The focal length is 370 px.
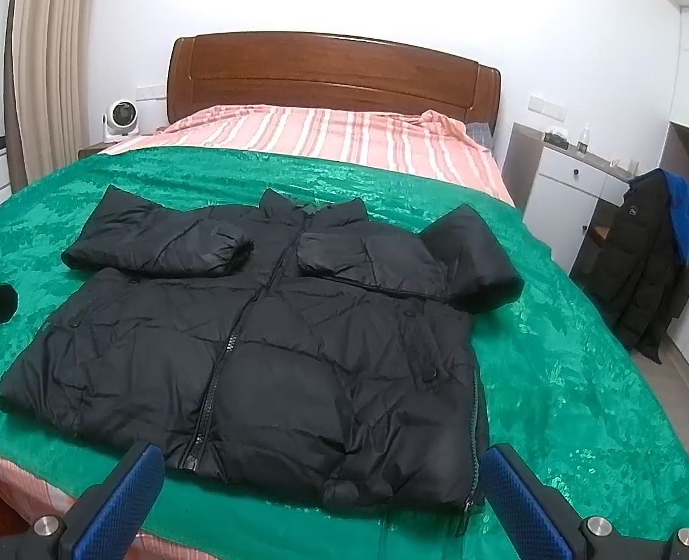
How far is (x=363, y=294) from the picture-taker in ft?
1.460

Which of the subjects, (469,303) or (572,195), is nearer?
(469,303)

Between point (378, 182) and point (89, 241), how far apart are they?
88.6 cm

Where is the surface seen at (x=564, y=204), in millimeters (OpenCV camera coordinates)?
(1162, -436, 1704)

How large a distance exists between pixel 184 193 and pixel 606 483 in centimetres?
97.9

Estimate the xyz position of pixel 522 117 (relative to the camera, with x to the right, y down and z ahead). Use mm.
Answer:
(1096, -1032, 1965)

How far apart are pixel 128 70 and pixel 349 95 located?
153.4 centimetres

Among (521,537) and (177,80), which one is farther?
(177,80)

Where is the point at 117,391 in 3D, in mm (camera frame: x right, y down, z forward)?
(-204, 95, 280)

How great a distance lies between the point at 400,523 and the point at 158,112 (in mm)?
2604

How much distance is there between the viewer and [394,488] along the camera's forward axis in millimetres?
248

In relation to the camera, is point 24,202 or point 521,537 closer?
point 521,537

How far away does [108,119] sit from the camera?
1.876m

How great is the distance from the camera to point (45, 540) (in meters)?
0.045

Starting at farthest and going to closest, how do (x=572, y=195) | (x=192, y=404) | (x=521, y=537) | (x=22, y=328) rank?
(x=572, y=195) → (x=22, y=328) → (x=192, y=404) → (x=521, y=537)

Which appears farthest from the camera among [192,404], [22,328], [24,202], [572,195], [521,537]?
[572,195]

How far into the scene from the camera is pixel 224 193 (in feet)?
2.749

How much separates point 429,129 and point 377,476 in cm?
188.0

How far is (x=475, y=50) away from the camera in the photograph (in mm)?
1803

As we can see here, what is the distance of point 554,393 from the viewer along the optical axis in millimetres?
413

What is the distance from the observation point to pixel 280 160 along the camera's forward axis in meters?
1.263

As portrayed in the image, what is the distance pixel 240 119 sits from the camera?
175.1 cm

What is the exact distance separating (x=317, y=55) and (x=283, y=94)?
0.308 m
